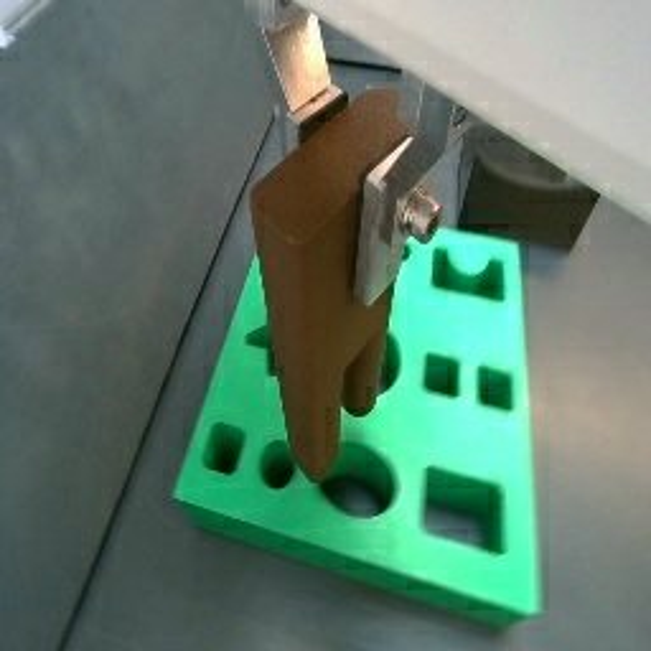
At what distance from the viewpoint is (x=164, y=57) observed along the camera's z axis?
0.417 metres

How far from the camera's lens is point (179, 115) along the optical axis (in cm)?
41.8

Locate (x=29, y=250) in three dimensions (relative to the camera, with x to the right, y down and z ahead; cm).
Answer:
(-21.4, -4.3, 29.3)

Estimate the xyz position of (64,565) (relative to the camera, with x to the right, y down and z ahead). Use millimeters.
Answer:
(-176, 124, 275)

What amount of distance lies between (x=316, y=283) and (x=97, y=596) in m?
0.272

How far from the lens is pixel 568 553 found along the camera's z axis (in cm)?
28.7

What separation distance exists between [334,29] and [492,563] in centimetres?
62.4

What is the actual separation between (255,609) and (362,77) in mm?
529

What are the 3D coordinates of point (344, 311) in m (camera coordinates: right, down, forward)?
(0.010, -0.005, 0.151)

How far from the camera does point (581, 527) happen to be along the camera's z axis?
0.965 feet

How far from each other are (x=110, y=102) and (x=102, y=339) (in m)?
0.168

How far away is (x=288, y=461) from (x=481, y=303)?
184 millimetres

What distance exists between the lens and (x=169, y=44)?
42.5 centimetres

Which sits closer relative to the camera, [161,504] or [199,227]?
[161,504]

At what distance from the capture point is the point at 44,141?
1.032ft

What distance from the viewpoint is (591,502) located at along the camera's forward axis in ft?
0.991

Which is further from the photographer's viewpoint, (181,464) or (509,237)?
(509,237)

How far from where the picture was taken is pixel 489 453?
27.1 centimetres

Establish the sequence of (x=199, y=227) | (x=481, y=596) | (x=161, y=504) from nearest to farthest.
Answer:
(x=481, y=596), (x=161, y=504), (x=199, y=227)

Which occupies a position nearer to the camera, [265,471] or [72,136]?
[265,471]

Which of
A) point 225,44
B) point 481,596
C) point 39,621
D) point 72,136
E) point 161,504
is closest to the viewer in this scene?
point 481,596

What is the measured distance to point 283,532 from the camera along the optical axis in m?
0.252

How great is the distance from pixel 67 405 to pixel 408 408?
251 mm
